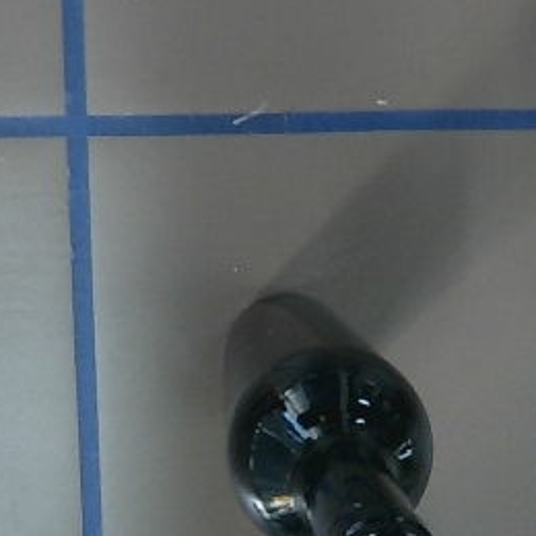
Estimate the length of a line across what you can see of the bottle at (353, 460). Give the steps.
Physical size ~ 6.8 cm
Endpoints: (230, 471), (432, 454)
Size in pixels = sqrt((432 - 230)**2 + (471 - 454)**2) = 203 px
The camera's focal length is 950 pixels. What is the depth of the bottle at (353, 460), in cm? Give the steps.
Distance from the camera = focal length * physical size / size in pixels = 950 * 6.8 / 203 = 31.8 cm
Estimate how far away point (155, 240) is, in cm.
43.4
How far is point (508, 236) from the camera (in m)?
0.449
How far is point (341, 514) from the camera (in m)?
0.261
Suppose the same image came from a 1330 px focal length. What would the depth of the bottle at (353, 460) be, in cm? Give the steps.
Distance from the camera = focal length * physical size / size in pixels = 1330 * 6.8 / 203 = 44.6 cm
